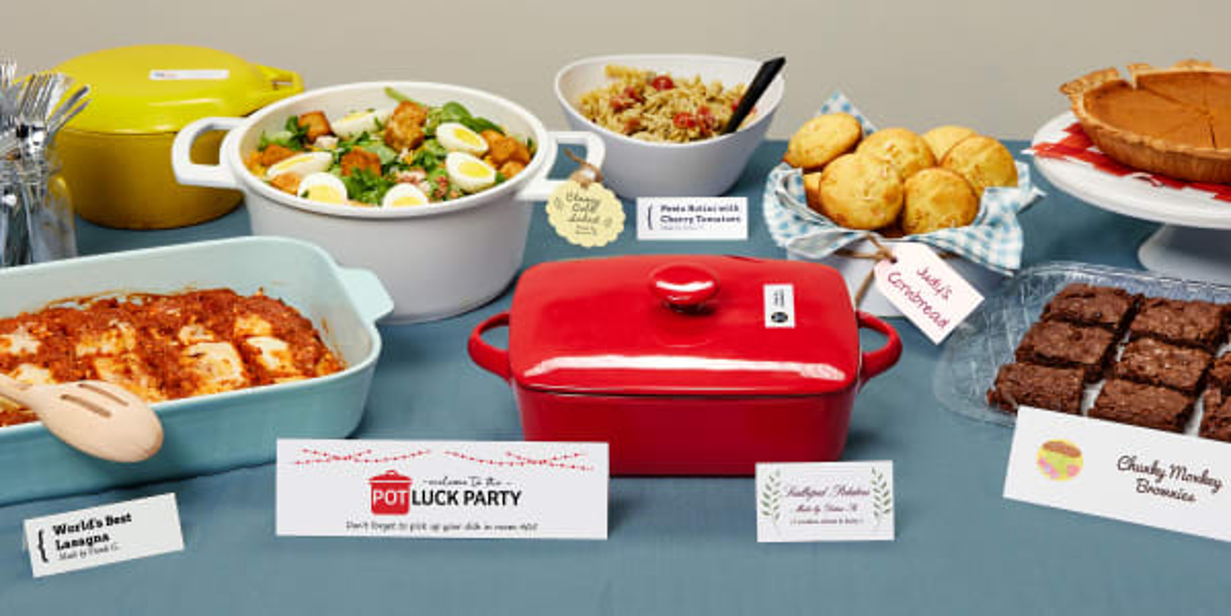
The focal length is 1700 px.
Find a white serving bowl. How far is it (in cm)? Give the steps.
Location: (394, 239)
Edge pixels: (173, 157), (526, 226)
Span in the image = √((526 − 173)² + (226 − 157)²) = 360 px
True span ≈ 28.4 cm
Distance from the camera = focal length × true span ÷ span in the image = 1700 × 28.4 ÷ 360 = 134.1 cm
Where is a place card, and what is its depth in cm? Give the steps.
Location: (442, 489)
Edge pixels: (278, 489), (606, 489)
Span in the image = 606 − 278 = 328 px
True span ≈ 22.5 cm
Distance from the camera = focal length × true span ÷ span in the image = 1700 × 22.5 ÷ 328 = 116.6 cm
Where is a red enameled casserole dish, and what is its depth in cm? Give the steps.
Location: (688, 360)
Edge pixels: (470, 348), (885, 368)
Span in the image = √((885 − 470)² + (368 − 348)²) = 415 px
True span ≈ 28.5 cm
Distance from the camera = focal length × true span ÷ span in the image = 1700 × 28.5 ÷ 415 = 116.7 cm
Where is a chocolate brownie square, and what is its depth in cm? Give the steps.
Location: (1067, 348)
Edge pixels: (1020, 343), (1113, 350)
Span in the image = √((1113 − 1020)² + (350 − 343)²) = 93 px
True span ≈ 7.1 cm
Distance from the camera = focal length × true span ÷ span in the image = 1700 × 7.1 ÷ 93 = 129.8 cm
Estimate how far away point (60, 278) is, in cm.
127.5
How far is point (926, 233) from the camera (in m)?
1.368
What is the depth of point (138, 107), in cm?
143.8
